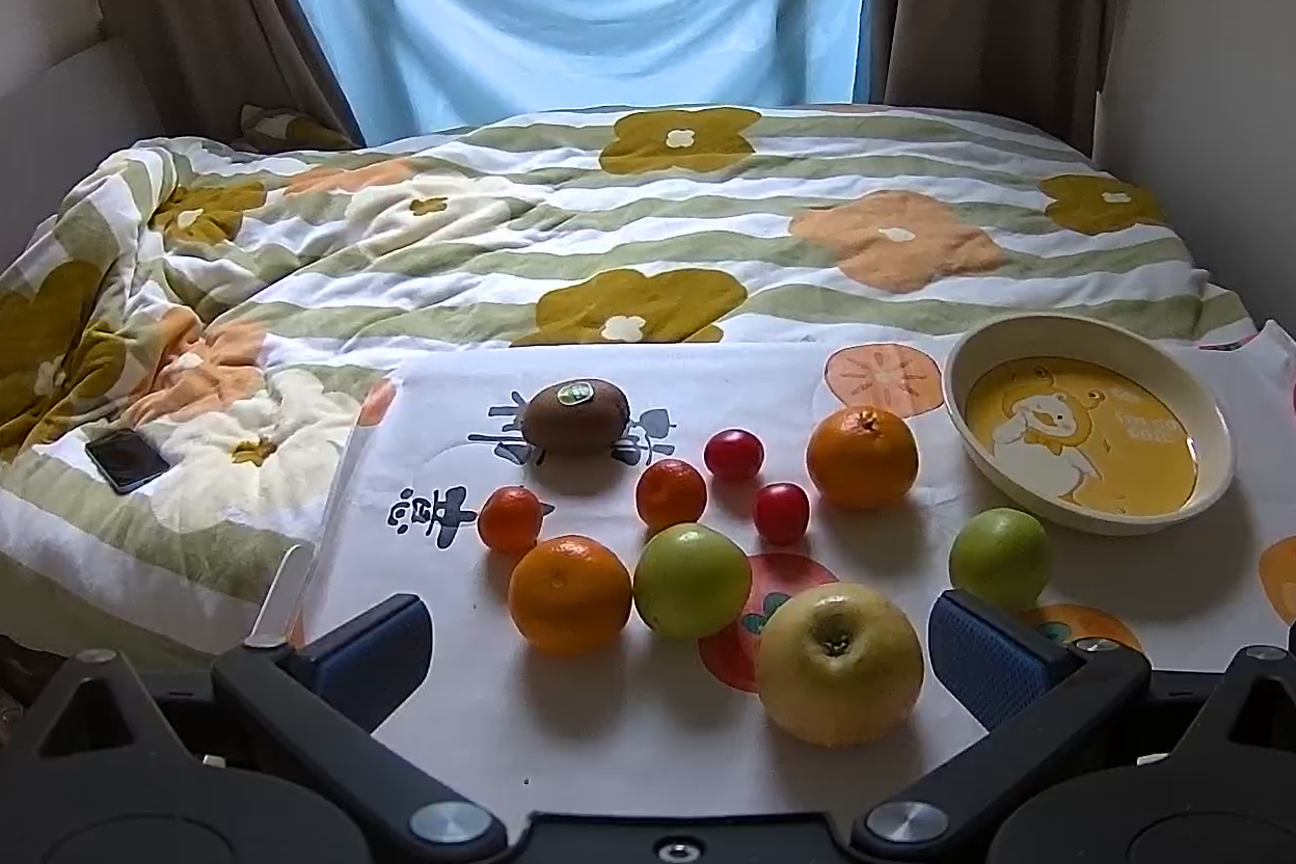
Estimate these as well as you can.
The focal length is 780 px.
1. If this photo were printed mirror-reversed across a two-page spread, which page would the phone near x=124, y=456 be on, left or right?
Right.
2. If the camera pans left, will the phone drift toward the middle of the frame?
Yes.
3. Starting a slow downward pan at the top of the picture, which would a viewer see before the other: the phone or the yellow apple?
The phone.
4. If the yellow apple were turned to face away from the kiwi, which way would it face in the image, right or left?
Right.
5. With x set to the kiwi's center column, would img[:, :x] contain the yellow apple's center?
No.
